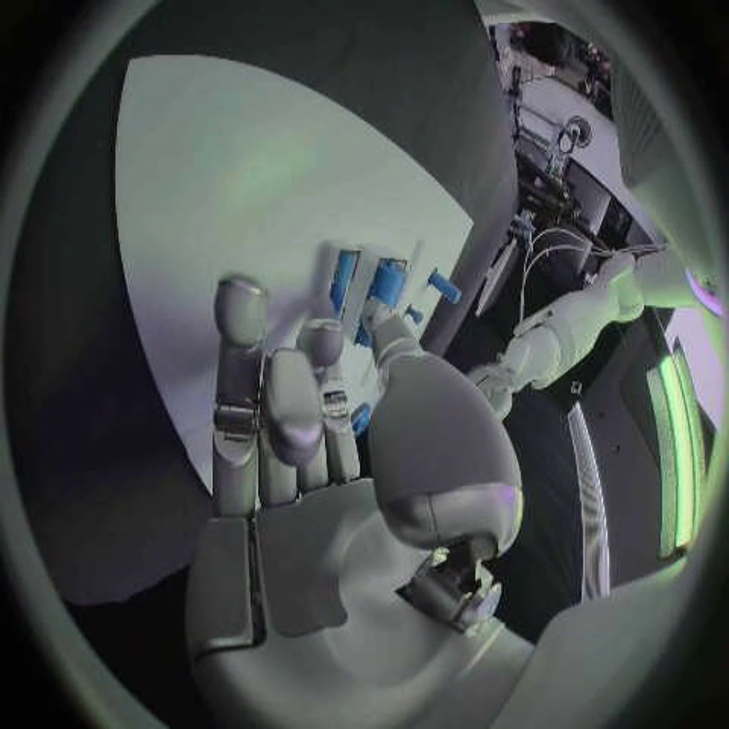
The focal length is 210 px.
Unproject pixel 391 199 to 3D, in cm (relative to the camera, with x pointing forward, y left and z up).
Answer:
(13.7, -2.4, 10.2)

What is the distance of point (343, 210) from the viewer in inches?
4.57

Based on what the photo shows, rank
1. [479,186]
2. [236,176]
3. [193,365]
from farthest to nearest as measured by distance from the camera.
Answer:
1. [479,186]
2. [193,365]
3. [236,176]

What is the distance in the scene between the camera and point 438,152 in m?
0.138

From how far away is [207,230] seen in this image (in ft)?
0.226

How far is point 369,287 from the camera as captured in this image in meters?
0.152

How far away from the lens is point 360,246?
0.144 meters

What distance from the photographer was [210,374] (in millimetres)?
108

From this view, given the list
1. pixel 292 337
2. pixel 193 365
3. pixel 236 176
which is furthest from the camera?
pixel 292 337

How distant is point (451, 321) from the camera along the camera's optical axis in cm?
53.7

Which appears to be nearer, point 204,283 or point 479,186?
point 204,283

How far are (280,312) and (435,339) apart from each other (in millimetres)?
444

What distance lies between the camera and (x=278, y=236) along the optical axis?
0.318ft

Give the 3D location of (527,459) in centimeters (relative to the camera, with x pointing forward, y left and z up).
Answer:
(113.3, -123.5, -56.4)

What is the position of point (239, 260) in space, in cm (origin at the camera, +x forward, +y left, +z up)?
(8.8, 6.2, 4.3)

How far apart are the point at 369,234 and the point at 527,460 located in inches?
66.71

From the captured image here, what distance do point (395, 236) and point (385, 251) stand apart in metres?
0.016

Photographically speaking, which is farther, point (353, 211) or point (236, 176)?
point (353, 211)

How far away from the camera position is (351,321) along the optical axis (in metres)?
0.162

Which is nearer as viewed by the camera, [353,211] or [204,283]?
[204,283]

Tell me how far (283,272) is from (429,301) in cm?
25.1

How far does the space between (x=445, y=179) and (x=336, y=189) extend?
0.140 m
